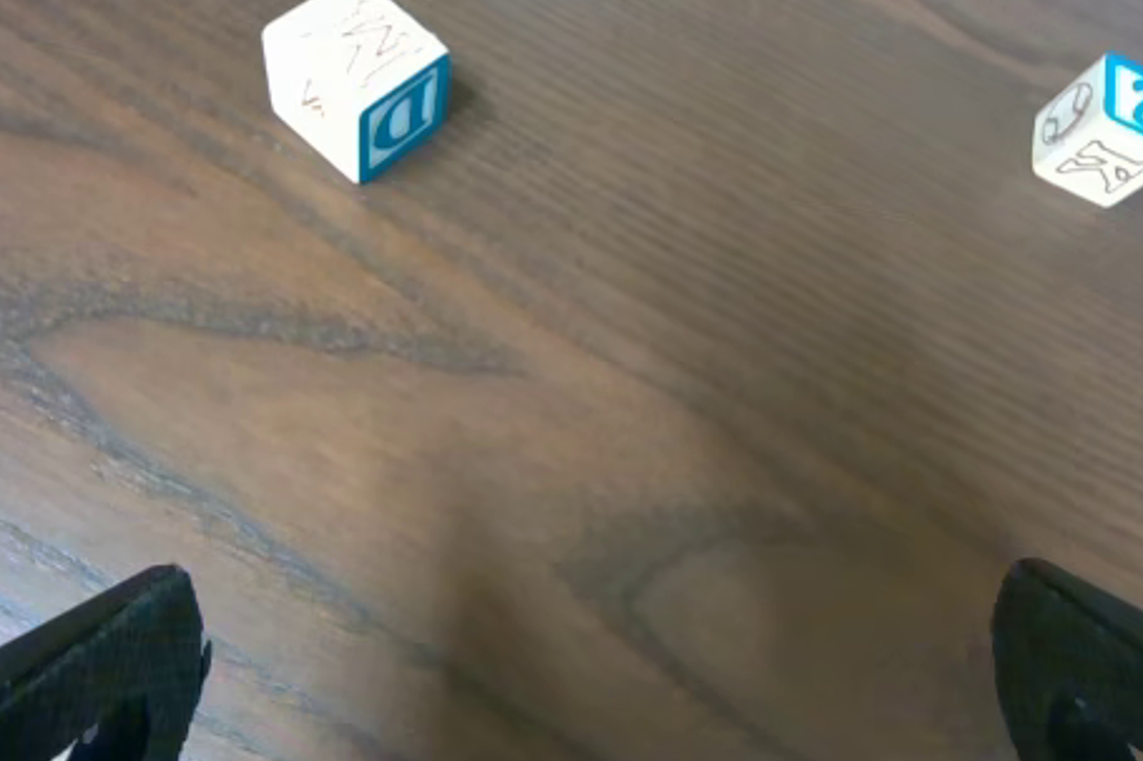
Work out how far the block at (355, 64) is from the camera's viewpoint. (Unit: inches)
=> 7 inches
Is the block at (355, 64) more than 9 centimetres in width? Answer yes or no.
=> no
